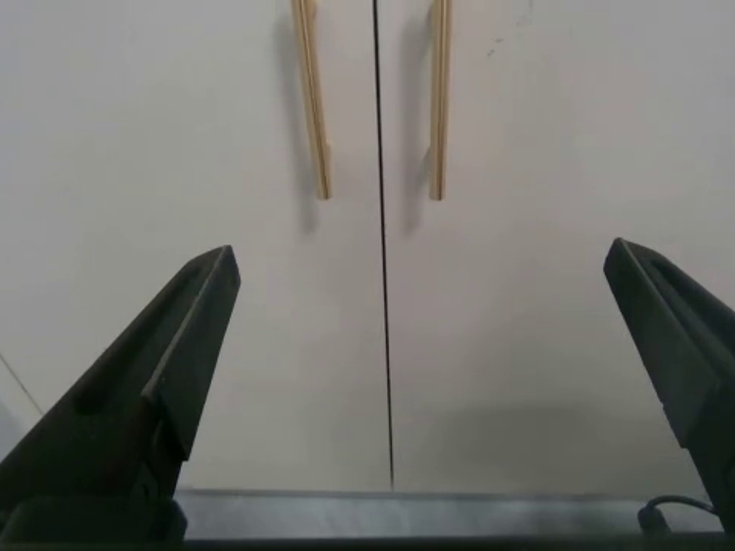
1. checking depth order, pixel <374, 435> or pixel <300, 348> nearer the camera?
pixel <300, 348>
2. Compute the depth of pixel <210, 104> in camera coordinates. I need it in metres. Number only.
0.335
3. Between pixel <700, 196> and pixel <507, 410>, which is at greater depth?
pixel <507, 410>
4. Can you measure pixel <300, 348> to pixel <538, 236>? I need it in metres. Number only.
0.243
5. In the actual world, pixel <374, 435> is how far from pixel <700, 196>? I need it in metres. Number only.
0.403
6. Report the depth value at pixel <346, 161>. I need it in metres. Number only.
0.356
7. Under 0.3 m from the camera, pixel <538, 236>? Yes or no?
no
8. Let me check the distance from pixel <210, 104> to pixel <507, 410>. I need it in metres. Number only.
0.417
